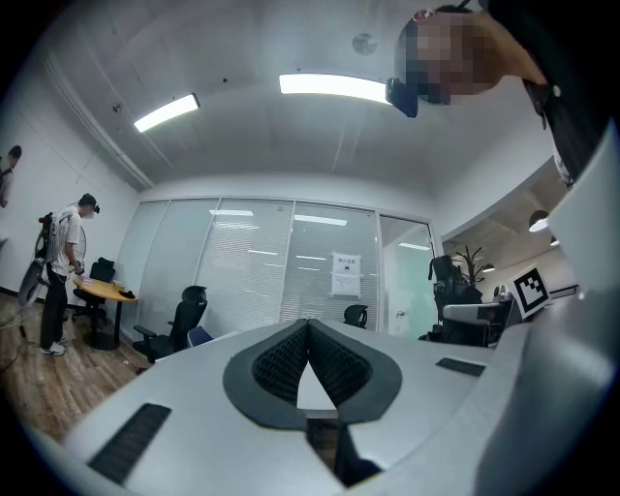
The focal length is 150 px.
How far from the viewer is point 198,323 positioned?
126.9cm

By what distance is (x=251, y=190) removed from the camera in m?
1.94

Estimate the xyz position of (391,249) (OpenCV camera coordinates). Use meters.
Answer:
(1.077, 0.005, 1.740)

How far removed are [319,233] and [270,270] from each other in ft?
2.33

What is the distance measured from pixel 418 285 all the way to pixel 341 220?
1327mm

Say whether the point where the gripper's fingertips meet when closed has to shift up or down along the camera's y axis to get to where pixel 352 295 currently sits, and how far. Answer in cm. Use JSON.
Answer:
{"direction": "down", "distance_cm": 45.6}

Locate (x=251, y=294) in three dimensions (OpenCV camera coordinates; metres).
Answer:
(-0.623, 0.491, 1.495)

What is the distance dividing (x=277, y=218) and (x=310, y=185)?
0.68 metres

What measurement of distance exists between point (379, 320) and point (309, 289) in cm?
84.1

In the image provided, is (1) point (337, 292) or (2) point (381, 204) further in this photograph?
(2) point (381, 204)

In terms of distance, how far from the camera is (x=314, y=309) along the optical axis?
146.1 centimetres

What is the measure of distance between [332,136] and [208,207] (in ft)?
7.33

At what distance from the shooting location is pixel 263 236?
5.622ft

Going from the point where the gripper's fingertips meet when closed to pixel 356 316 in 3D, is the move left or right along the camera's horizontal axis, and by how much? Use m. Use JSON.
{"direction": "right", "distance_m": 0.342}

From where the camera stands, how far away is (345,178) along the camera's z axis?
202.3 cm

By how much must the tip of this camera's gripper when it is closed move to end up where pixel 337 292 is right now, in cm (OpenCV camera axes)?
(30.4, 41.0, 140.8)

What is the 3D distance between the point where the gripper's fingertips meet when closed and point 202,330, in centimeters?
146.6

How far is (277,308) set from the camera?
1454 mm

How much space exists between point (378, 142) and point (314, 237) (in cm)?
198.0

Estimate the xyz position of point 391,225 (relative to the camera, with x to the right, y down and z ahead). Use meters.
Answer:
(1.153, -0.332, 1.851)

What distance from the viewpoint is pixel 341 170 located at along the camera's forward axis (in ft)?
6.79

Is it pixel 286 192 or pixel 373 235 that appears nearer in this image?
pixel 373 235

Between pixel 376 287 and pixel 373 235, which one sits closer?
pixel 376 287

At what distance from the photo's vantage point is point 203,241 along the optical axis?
1680 mm

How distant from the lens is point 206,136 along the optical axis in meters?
1.99
